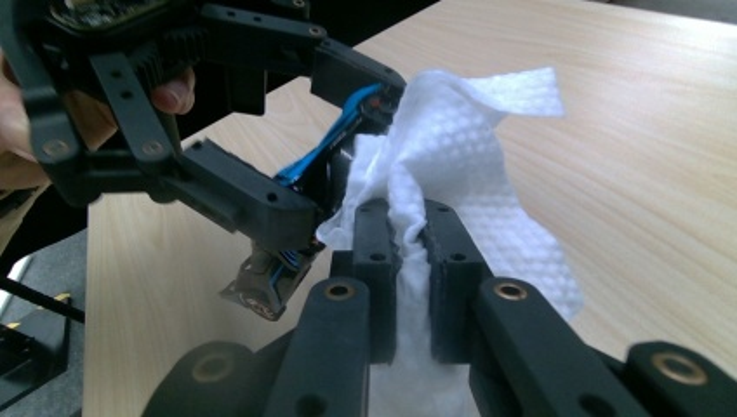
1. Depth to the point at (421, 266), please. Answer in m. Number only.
0.083
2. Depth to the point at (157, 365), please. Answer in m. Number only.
0.258
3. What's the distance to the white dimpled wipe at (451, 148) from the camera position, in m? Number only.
0.097
